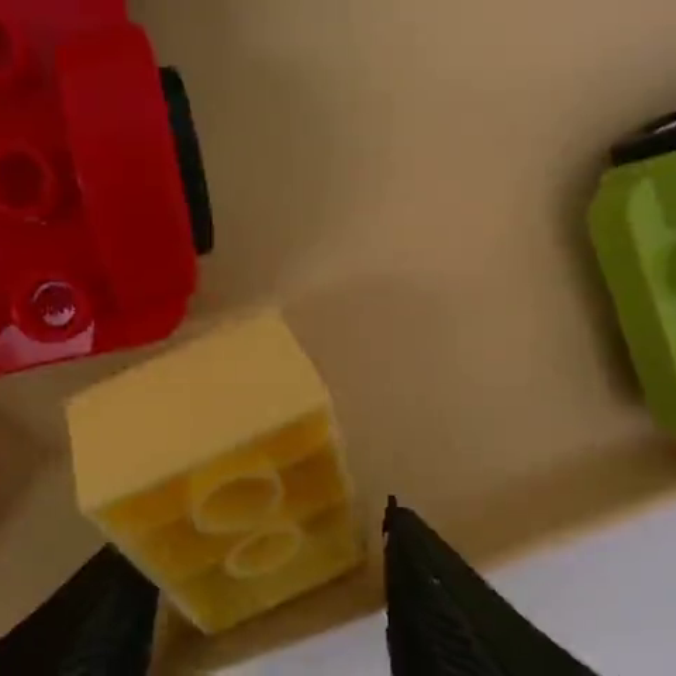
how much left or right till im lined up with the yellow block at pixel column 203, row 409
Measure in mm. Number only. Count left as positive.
9

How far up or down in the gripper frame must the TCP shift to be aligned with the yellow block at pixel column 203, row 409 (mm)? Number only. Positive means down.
-35

